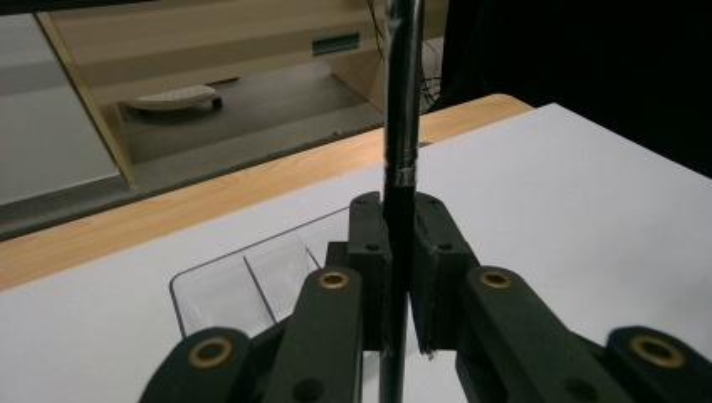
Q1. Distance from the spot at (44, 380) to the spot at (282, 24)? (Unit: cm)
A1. 131.7 cm

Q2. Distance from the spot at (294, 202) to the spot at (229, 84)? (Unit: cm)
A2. 184.4 cm

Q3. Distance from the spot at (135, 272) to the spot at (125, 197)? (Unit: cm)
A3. 117.6 cm

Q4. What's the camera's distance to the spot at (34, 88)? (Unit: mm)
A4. 1041 mm

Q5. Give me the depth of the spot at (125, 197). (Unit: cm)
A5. 131.6 cm

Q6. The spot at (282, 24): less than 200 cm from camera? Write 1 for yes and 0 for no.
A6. 1

